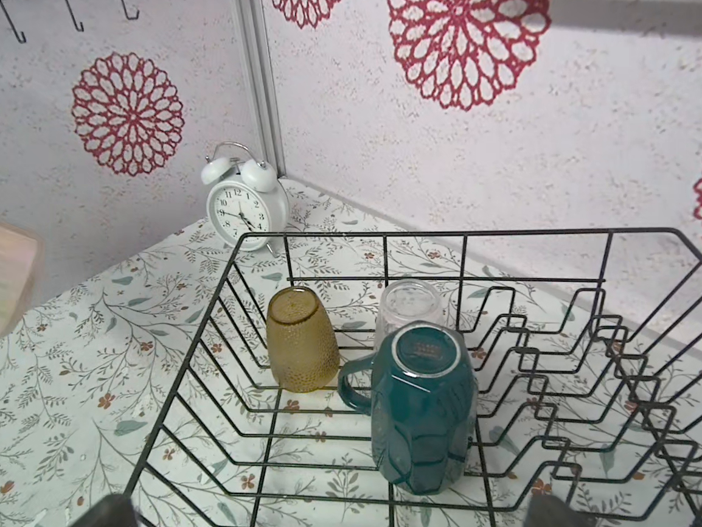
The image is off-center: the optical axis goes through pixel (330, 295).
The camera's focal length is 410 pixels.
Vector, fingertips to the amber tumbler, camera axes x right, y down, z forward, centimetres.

(-2.8, -0.3, 28.8)

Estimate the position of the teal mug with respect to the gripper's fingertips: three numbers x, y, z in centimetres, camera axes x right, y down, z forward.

(6.1, 1.3, 17.7)

